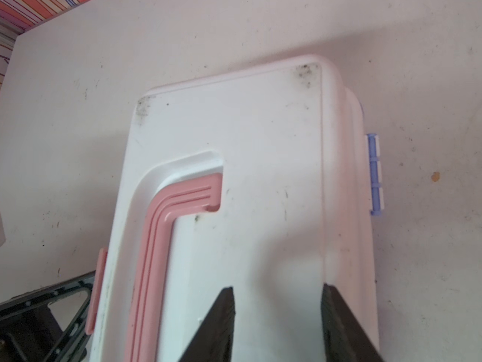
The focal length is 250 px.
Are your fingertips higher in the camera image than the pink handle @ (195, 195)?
No
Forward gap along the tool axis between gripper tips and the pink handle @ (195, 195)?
0.055 m
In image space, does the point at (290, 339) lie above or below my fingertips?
Below
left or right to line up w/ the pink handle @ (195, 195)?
Left
